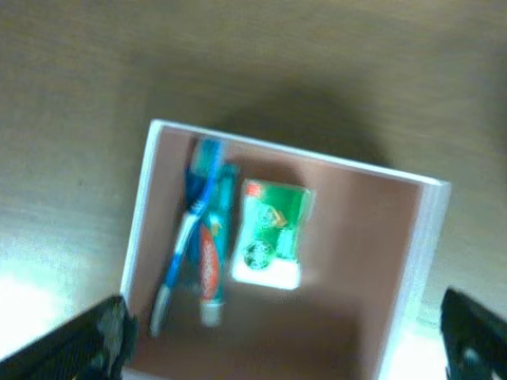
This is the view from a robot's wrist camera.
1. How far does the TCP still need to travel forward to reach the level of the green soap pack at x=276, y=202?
The remaining forward travel before the fingers are even with the green soap pack at x=276, y=202 is 18.4 cm.
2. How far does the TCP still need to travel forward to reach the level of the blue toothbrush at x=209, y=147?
The remaining forward travel before the fingers are even with the blue toothbrush at x=209, y=147 is 21.5 cm.
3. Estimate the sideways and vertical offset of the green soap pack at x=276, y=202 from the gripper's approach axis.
The sideways and vertical offset from the gripper's axis to the green soap pack at x=276, y=202 is 0.3 cm right and 5.8 cm down.
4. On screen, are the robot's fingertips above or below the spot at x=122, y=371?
In the 2D image, the robot's fingertips are above the spot at x=122, y=371.
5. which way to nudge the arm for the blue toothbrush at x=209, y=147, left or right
Relative to the end effector, the blue toothbrush at x=209, y=147 falls on the left.
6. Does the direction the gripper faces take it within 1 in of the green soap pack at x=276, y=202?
no
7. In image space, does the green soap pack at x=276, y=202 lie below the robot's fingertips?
No.
